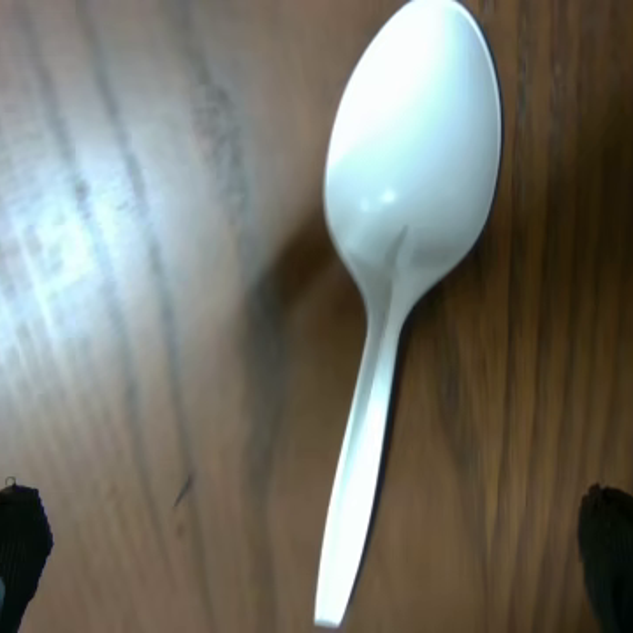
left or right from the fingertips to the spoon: right
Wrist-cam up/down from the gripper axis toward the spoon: up
